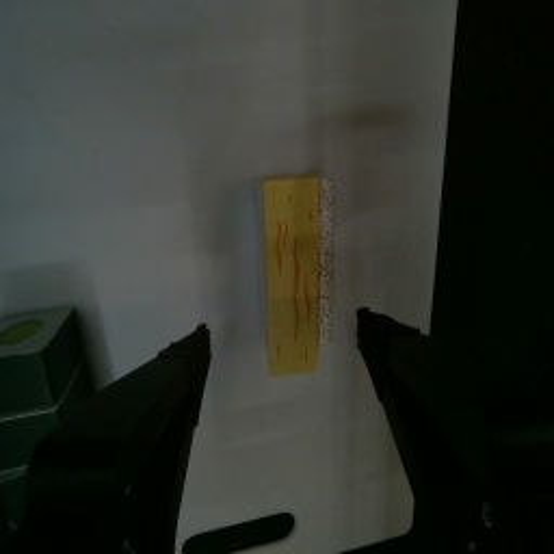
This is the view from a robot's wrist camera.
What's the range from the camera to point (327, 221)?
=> 18.5 cm.
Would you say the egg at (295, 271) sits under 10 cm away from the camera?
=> no
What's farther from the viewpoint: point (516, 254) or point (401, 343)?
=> My answer is point (516, 254).
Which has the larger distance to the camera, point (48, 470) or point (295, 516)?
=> Point (295, 516) is the more distant one.
